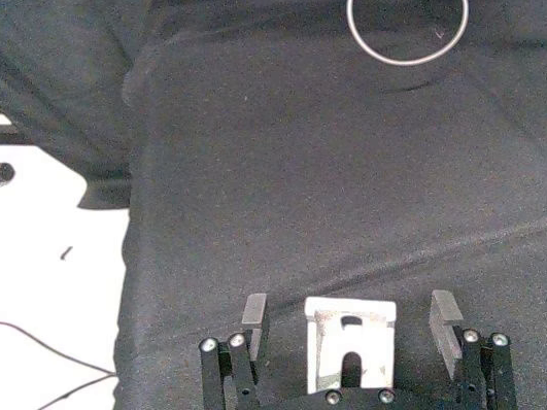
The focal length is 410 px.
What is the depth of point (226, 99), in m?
0.305
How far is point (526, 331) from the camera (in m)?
0.185
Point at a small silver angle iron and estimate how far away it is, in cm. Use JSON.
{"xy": [348, 336], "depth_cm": 18.1}
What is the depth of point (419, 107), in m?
0.283
